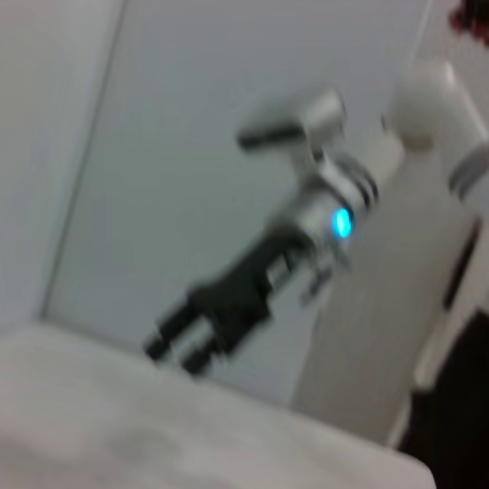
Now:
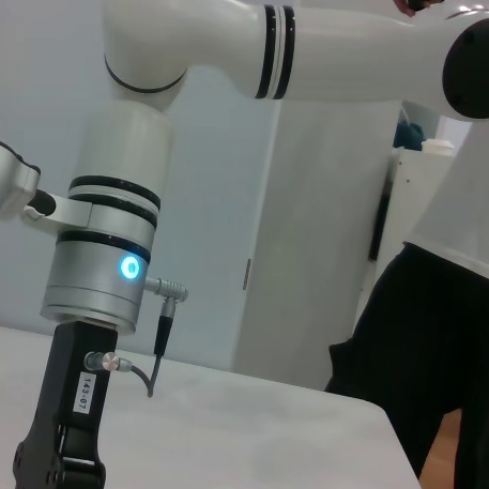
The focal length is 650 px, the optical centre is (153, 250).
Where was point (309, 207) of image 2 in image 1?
[389, 246]
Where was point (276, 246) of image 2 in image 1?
[349, 280]
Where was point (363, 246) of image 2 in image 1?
[438, 294]
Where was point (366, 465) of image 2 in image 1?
out of view
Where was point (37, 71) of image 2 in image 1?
[150, 105]
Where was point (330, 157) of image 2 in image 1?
[418, 200]
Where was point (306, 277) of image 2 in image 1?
[375, 315]
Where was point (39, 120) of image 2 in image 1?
[143, 150]
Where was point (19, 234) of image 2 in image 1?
[109, 251]
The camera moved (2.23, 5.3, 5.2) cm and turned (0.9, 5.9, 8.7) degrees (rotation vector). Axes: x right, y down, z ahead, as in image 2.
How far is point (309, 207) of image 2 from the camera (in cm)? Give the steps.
In image 1: (389, 246)
Lens distortion: small
Without the rotation = (389, 246) rotated by (-0.9, -5.9, -8.7) degrees = (313, 227)
Disparity in y = 227 - 207 = 20 px
Pixels from centre = 227 - 250 = -23 px
Depth = (focal length * move down - pixels from centre * move ahead) / disparity = (650 * 5.3 - (-23) * 5.2) / 20 = (3445 - (-119.6)) / 20 = 3564.6 / 20 = 178.2 cm
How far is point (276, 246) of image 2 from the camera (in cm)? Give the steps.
In image 1: (349, 280)
Lens distortion: small
Without the rotation = (349, 280) rotated by (-0.9, -5.9, -8.7) degrees = (281, 265)
Disparity in y = 265 - 246 = 19 px
Pixels from centre = 265 - 250 = 15 px
Depth = (focal length * move down - pixels from centre * move ahead) / disparity = (650 * 5.3 - 15 * 5.2) / 19 = (3445 - 78) / 19 = 3367 / 19 = 177.2 cm
